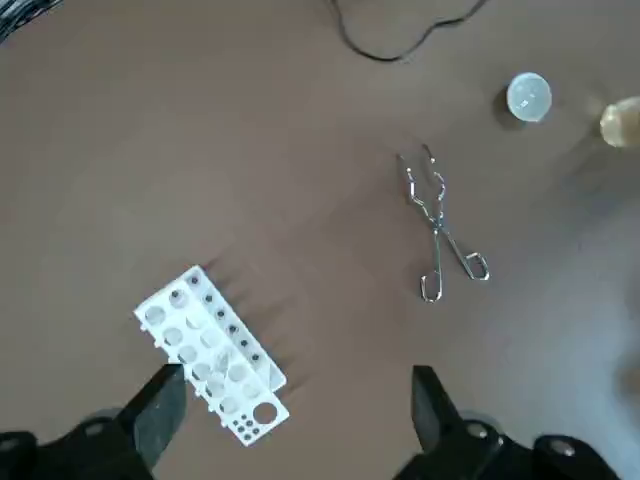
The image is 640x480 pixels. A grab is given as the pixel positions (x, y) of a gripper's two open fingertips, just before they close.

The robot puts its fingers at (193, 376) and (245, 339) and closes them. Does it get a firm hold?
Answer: Yes

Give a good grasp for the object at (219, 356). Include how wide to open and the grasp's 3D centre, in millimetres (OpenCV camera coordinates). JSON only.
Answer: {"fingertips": [[190, 375], [246, 336]], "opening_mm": 89, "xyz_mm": [-134, 143, 502]}

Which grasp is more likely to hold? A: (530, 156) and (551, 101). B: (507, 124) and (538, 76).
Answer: B

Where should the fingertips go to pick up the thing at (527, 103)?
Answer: [[514, 70], [529, 129]]

